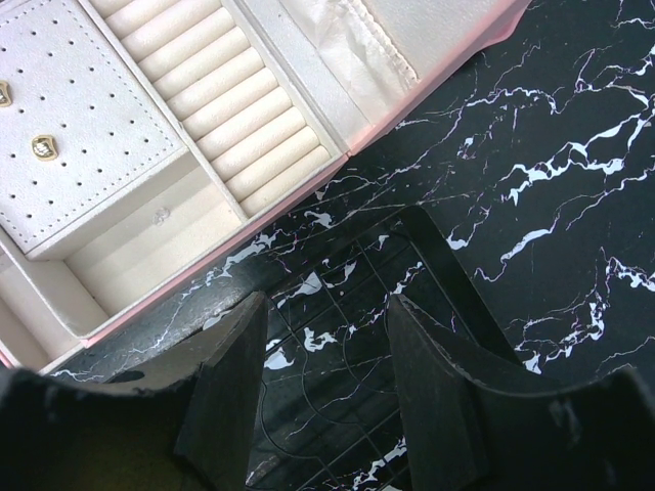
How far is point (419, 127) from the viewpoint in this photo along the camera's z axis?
0.31 metres

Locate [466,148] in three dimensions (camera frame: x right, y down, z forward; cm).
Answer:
(10.6, -8.0, 31.5)

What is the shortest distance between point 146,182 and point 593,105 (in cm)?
35.0

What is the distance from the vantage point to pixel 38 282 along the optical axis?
195mm

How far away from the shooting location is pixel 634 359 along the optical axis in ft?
1.11

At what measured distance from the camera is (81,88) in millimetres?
204

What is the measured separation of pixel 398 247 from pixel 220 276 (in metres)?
0.13

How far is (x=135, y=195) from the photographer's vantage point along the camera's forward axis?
0.22 metres

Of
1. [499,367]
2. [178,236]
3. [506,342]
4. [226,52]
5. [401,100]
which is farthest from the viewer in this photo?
[506,342]

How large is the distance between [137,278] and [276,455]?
0.539 ft

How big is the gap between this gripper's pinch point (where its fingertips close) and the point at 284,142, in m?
0.12

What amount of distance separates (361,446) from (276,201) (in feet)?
0.67

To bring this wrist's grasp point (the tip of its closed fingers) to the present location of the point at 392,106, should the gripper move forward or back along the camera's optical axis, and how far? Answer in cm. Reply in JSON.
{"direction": "forward", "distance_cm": 4.7}

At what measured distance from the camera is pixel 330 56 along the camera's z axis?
0.683 feet

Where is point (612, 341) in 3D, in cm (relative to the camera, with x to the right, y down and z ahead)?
(23.7, 7.7, 33.4)

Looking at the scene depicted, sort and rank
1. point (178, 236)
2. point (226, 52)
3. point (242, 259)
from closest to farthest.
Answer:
point (226, 52) → point (178, 236) → point (242, 259)

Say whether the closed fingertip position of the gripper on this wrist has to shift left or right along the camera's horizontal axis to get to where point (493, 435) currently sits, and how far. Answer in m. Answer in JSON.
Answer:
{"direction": "right", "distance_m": 0.024}

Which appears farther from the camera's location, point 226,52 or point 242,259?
point 242,259

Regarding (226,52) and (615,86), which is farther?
(615,86)

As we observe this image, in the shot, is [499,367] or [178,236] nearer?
[499,367]

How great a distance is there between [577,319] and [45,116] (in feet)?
1.29

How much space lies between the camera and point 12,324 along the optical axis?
0.25 meters

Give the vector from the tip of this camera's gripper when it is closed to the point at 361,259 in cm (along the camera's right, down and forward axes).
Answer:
(2.5, -1.2, 15.4)

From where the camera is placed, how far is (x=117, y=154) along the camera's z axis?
8.15 inches

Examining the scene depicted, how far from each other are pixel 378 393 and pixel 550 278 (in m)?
0.17

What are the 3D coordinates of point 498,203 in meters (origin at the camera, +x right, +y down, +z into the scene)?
(0.134, -0.037, 0.320)

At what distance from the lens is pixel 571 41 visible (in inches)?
12.95
